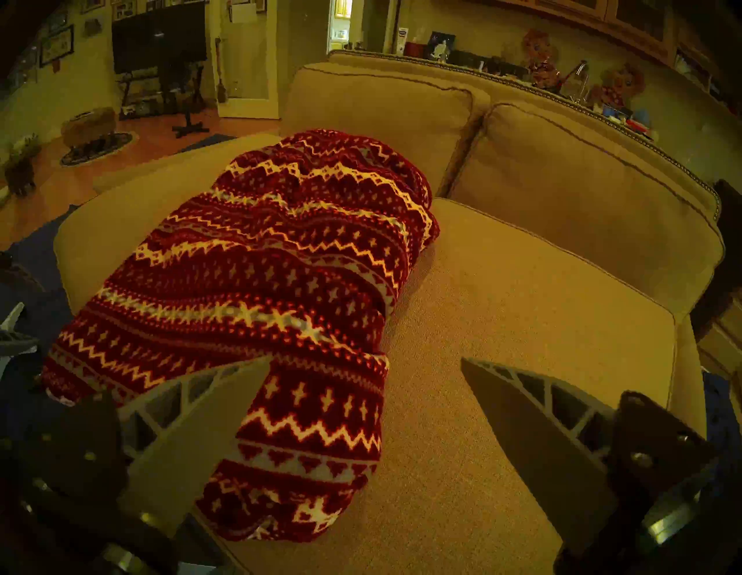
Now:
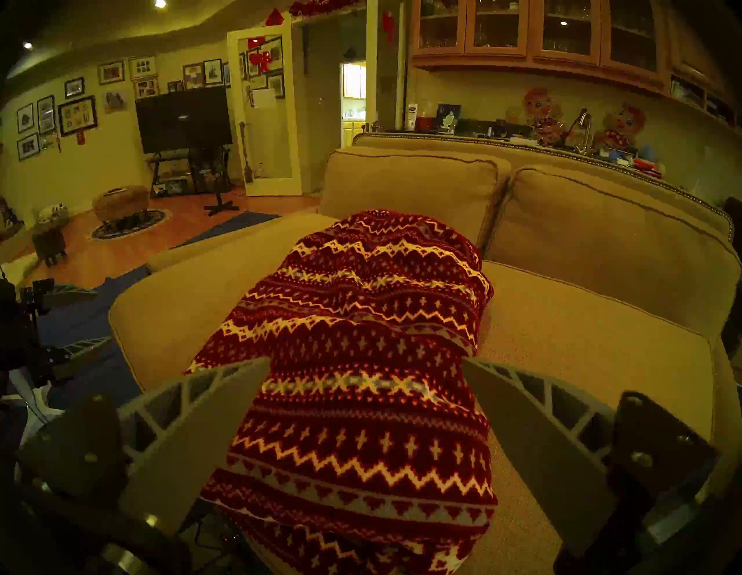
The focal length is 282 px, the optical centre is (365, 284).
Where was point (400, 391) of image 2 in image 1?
[275, 326]
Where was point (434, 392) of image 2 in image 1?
[319, 330]
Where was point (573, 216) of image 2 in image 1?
[545, 160]
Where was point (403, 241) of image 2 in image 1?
[338, 164]
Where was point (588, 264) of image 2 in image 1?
[553, 214]
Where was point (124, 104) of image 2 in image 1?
[101, 28]
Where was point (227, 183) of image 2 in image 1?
[198, 103]
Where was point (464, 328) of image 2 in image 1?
[381, 264]
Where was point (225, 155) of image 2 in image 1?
[197, 73]
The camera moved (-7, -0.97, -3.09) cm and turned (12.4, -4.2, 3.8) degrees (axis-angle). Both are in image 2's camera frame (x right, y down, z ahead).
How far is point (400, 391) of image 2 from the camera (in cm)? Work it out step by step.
In image 1: (275, 326)
Lens distortion: small
Corrected for the turn = (275, 326) rotated by (-12.4, 4.2, -3.8) degrees = (298, 395)
Shift in x = 298 - 400 = -102 px
Pixels from centre = 298 - 365 = -67 px
Depth = (focal length * move right - pixels from centre * move ahead) / shift = (282 * (-7) - (-67) * (-3.09)) / (-102) = (-1974 - 207.03) / (-102) = -2181.03 / (-102) = 21.4 cm
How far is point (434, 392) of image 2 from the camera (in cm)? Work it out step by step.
In image 1: (319, 330)
Lens distortion: small
Corrected for the turn = (319, 330) rotated by (-12.4, 4.2, -3.8) degrees = (343, 398)
Shift in x = 343 - 434 = -91 px
Pixels from centre = 343 - 365 = -22 px
Depth = (focal length * move right - pixels from centre * move ahead) / shift = (282 * (-7) - (-22) * (-3.09)) / (-91) = (-1974 - 67.98) / (-91) = -2041.98 / (-91) = 22.4 cm
